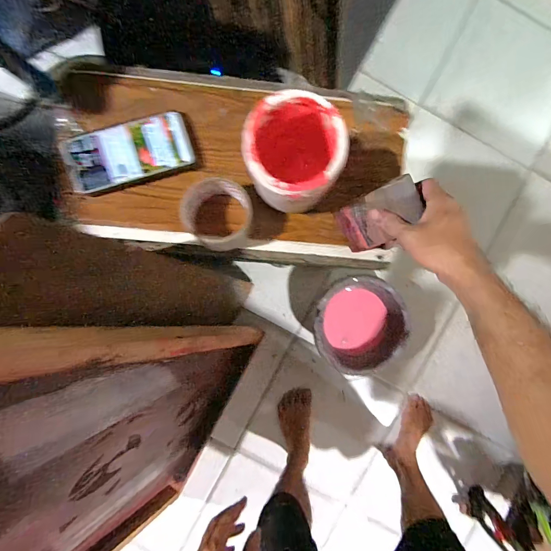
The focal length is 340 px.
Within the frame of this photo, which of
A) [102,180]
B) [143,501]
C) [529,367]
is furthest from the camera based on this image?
[143,501]

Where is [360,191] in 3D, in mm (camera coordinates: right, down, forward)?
(125, -123, 488)

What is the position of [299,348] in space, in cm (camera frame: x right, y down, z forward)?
(8.0, 23.1, 106.3)

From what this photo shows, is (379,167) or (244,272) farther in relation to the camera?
(244,272)

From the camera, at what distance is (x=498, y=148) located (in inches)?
40.83

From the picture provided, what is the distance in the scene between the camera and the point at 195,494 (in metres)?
1.07

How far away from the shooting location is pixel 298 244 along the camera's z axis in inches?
18.49

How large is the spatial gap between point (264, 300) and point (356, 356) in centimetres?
32.3

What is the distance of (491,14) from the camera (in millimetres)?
994

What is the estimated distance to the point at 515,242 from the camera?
106.4 cm

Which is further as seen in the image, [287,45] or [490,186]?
[490,186]

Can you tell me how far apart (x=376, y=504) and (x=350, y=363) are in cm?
47.2

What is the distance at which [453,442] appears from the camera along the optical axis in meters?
1.05

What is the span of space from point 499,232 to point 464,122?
376 mm

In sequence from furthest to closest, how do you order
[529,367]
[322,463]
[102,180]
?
[322,463] → [102,180] → [529,367]

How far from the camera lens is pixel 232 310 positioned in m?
1.02

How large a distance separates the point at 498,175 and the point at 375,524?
1.17m

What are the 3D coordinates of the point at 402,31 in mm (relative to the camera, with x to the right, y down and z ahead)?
(386, -736, 1008)

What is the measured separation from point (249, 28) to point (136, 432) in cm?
101.7

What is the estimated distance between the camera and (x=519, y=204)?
1.04 metres

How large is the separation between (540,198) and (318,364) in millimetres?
874

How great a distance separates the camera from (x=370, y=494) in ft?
3.45

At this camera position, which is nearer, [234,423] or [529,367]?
[529,367]
